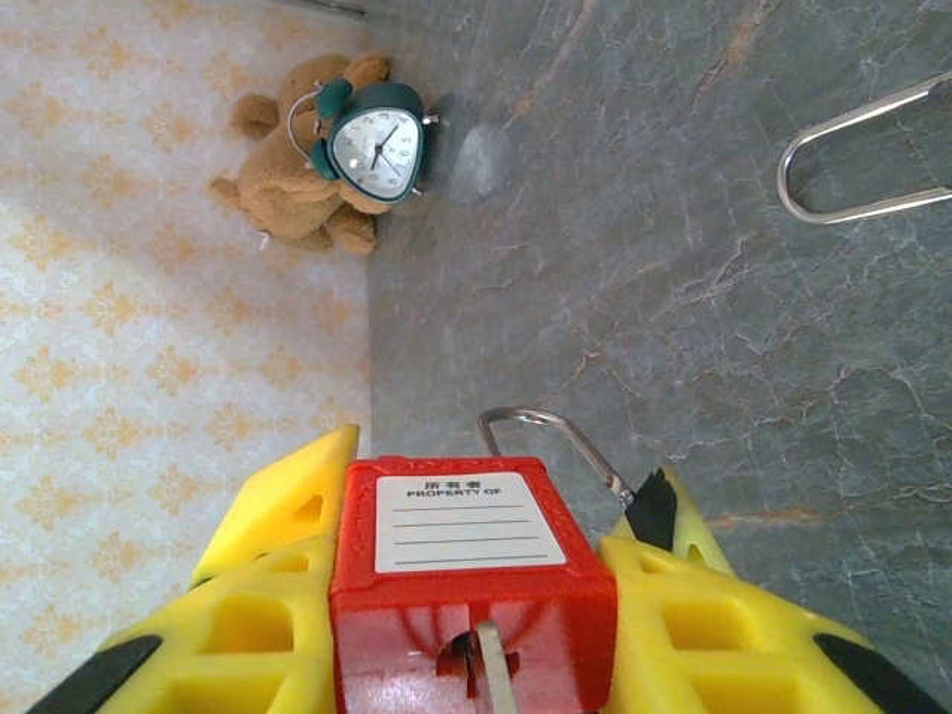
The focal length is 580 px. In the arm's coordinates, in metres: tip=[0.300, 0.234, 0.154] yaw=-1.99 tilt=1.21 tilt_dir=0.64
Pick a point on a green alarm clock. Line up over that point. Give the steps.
Green alarm clock: pixel (372, 149)
Spot straight below the gripper: right of the image
Error right in the image ≈ -0.385 m
Error up in the image ≈ 0.211 m
Image right, in the arm's axes = (cos(yaw), sin(yaw)) = (cos(-1.99), sin(-1.99)) = (-0.407, -0.913)
Image up, in the arm's axes = (-sin(yaw), cos(yaw)) = (0.913, -0.407)
Move = error right * image right + error up * image up = -0.385 * (-0.407, -0.913) + 0.211 * (0.913, -0.407) = (0.349, 0.266) m
Target = tip + move = (0.300, 0.234) + (0.349, 0.266) = (0.649, 0.500) m
Distance to move = sqrt(0.349^2 + 0.266^2) = 0.439 m
Lined up to begin with (within 0.02 m)? 0.439 >= 0.02, so no
